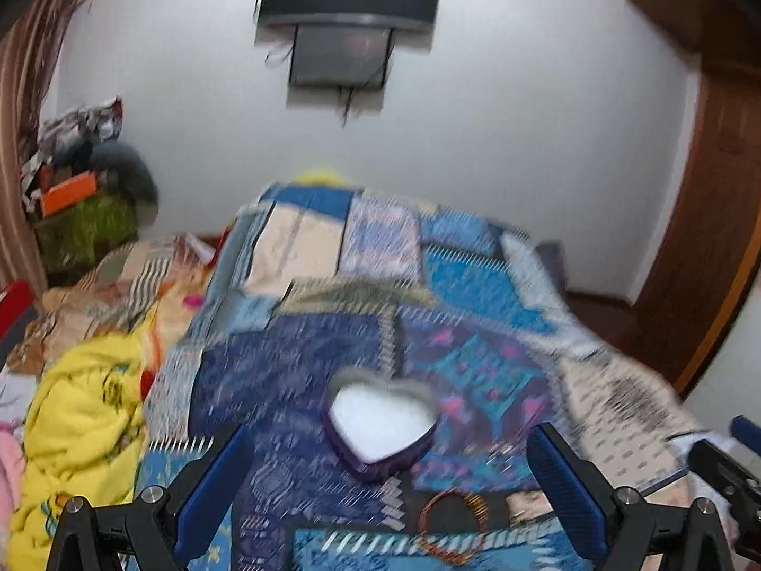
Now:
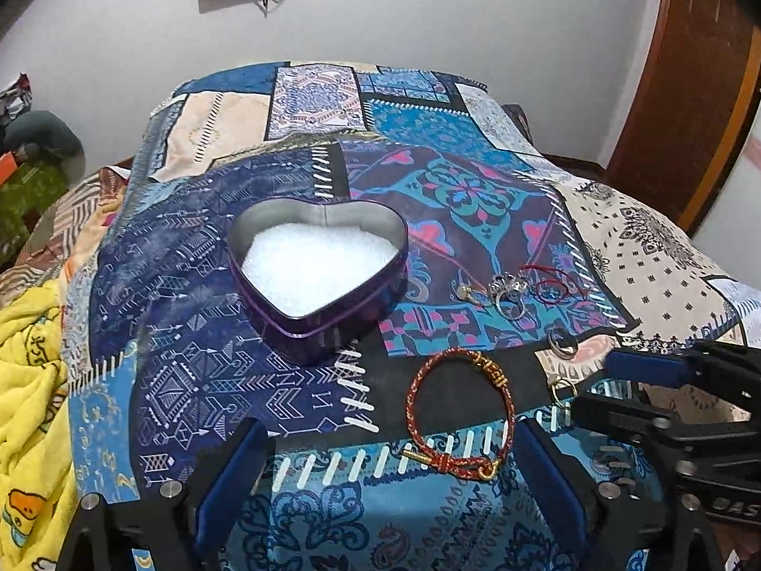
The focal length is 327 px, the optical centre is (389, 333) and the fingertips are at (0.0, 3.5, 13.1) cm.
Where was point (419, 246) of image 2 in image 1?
[446, 414]
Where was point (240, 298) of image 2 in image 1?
[323, 431]
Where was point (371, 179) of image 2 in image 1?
[421, 356]
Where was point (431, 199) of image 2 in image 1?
[461, 377]
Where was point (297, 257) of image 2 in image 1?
[366, 413]
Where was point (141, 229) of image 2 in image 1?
[245, 350]
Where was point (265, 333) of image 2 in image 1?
[339, 458]
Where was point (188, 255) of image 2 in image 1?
[286, 389]
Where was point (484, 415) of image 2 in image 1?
[465, 530]
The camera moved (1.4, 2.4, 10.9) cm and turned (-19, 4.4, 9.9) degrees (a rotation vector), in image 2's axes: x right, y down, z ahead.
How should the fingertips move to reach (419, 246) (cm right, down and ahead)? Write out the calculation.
Match in image 1: (446, 414)
Lens distortion: too large to triangulate
Depth: about 21.4 cm
Right of the camera: about 2.0 cm
Down from the camera: about -5.9 cm
Offset = (right, down, depth) - fingertips = (2.0, -5.9, 21.4) - (0.0, 3.5, 13.1) = (2.0, -9.4, 8.3) cm
If I closed now, would that point be between the fingertips? no
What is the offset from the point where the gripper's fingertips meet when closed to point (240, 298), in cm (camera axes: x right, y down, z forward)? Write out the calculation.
Match in image 1: (323, 431)
Lens distortion: too large to triangulate
Depth: about 16.4 cm
Right of the camera: about -8.1 cm
Down from the camera: about -1.9 cm
Offset = (right, down, depth) - fingertips = (-8.1, -1.9, 16.4) - (0.0, 3.5, 13.1) = (-8.1, -5.4, 3.3) cm
If I closed now, would that point be between the fingertips? no
